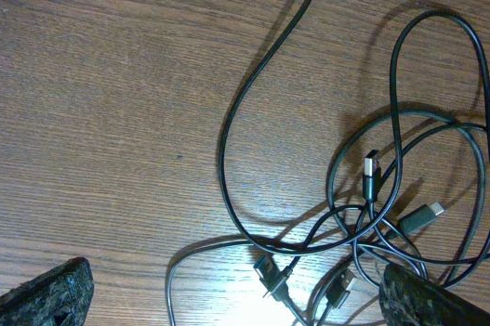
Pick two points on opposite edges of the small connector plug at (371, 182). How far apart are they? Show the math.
True size ≈ 3.4 cm
Opposite edges: (371, 150), (371, 202)
Apparent size = 202 - 150 = 52 px
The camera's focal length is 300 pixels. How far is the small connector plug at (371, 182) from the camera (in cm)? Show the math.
Distance from the camera = focal length * true size / apparent size = 300 * 3.4 / 52 = 19.6 cm
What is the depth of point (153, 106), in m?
0.18
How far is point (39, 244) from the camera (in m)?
0.19
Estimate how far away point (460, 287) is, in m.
0.26
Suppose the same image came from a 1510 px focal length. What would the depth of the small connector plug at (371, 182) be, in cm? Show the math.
Distance from the camera = focal length * true size / apparent size = 1510 * 3.4 / 52 = 98.7 cm
